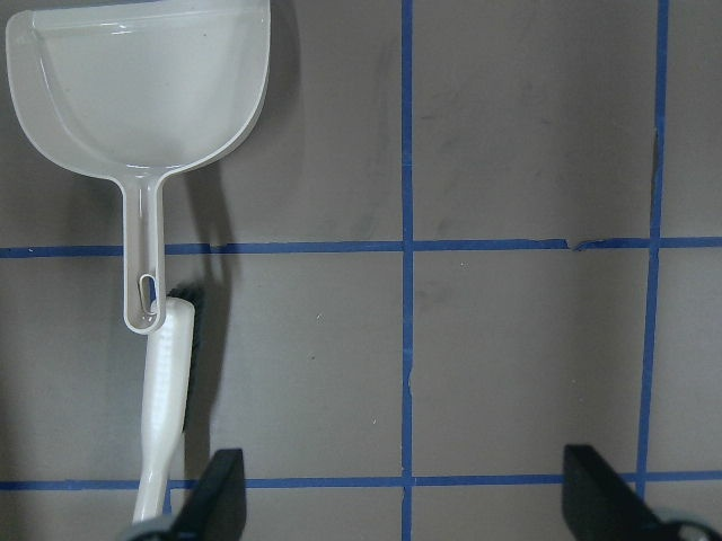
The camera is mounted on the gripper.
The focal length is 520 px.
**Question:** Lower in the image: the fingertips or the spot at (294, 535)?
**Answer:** the spot at (294, 535)

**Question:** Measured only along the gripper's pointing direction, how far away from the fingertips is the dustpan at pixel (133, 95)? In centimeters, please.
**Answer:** 34 centimeters

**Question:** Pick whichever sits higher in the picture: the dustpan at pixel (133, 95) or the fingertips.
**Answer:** the dustpan at pixel (133, 95)

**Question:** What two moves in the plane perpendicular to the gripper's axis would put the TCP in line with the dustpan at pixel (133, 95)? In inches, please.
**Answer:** 9 inches to the left and 7 inches up

